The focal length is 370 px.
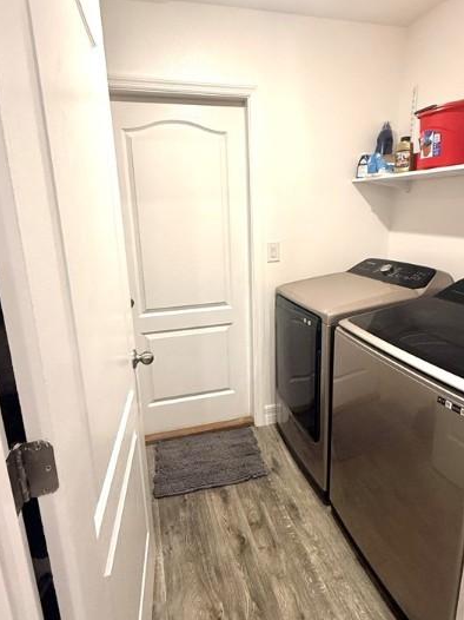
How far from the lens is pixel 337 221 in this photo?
7.38 ft

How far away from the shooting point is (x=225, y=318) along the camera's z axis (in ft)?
7.61

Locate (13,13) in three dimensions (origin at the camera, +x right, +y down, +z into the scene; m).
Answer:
(-0.27, -0.37, 0.45)

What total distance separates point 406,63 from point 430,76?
0.23m

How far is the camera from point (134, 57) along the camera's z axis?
70.2 inches

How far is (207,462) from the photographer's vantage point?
214cm

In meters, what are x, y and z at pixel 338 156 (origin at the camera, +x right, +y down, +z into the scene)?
(0.64, -0.93, 2.15)

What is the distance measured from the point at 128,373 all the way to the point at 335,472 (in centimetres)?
106

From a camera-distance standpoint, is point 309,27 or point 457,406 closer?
point 457,406

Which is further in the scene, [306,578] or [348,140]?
[348,140]

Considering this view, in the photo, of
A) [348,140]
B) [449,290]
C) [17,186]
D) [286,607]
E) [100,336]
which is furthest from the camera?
[348,140]

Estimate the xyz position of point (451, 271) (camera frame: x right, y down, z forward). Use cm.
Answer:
(116, -21, 190)

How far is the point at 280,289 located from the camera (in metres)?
2.12

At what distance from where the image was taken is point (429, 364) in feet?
3.46

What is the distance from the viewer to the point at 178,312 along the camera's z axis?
7.33ft

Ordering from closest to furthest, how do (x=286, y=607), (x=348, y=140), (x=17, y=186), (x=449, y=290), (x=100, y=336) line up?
(x=17, y=186), (x=100, y=336), (x=286, y=607), (x=449, y=290), (x=348, y=140)

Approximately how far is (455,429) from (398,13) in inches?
84.5

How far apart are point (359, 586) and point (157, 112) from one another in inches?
93.3

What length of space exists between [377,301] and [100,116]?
1325mm

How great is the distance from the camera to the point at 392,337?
1271mm

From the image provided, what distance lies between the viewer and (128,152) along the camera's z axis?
1.97 metres

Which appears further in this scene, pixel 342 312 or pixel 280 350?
pixel 280 350

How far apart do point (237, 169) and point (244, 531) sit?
1.89 meters
